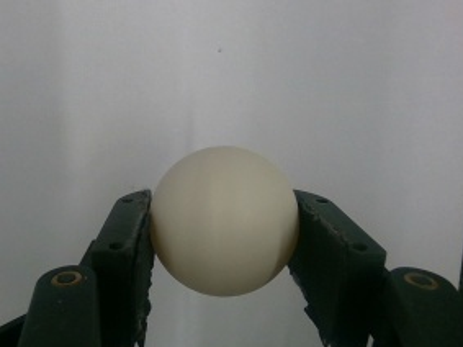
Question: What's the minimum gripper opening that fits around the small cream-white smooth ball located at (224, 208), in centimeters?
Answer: 3.3

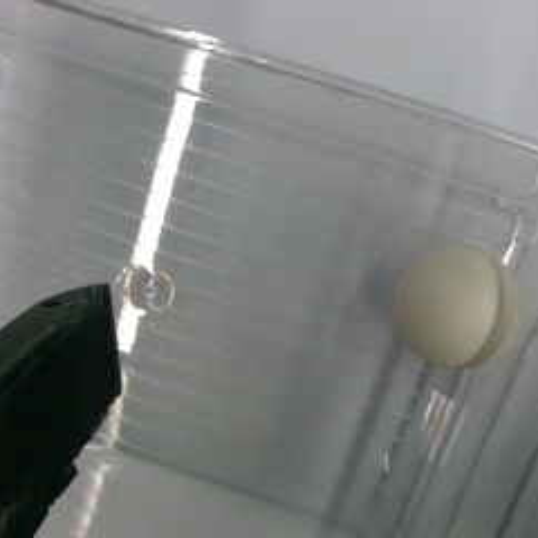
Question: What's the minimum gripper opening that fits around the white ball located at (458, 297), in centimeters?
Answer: 3.7

